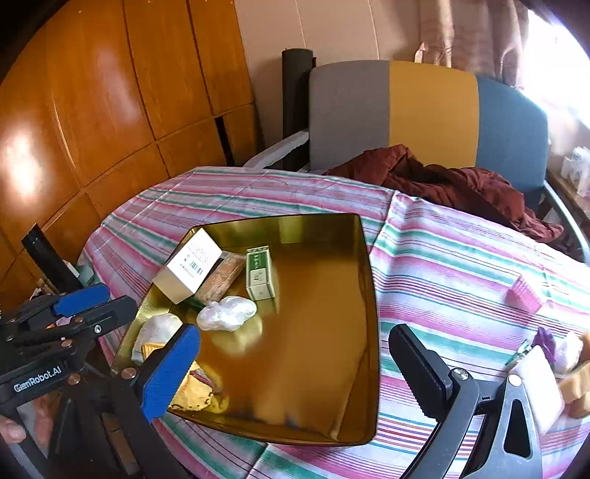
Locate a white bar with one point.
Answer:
(538, 387)

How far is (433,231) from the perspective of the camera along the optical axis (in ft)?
1.08

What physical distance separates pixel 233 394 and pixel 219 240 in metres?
0.25

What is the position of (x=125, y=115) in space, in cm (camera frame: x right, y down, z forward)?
(-68.5, -58.2, 59.5)

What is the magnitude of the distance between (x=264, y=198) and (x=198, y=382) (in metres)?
0.40

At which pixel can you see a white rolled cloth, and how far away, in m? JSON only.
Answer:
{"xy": [159, 330], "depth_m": 0.220}

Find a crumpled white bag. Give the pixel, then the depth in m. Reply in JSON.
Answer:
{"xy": [226, 313], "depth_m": 0.233}

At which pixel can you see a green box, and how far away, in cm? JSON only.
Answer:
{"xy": [260, 273], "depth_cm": 28.1}

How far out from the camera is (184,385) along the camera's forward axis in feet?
0.55

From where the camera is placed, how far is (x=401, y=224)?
0.37m

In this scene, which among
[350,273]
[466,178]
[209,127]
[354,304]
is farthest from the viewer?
[209,127]

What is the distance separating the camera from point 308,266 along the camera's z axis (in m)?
0.32

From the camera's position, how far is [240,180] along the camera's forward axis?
0.59m

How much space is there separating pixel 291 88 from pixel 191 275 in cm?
109.8

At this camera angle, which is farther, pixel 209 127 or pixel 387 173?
pixel 209 127

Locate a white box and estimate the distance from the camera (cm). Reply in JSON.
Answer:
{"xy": [190, 265], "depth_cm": 27.4}

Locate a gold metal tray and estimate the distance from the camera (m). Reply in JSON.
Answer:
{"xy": [332, 369], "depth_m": 0.210}

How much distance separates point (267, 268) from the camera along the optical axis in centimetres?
28.5

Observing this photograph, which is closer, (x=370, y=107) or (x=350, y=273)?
(x=350, y=273)

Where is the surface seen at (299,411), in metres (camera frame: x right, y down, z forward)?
(0.006, 0.148, 0.183)

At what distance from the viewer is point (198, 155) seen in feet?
3.34

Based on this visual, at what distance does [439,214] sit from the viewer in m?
0.36

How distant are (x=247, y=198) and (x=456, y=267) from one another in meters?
0.44
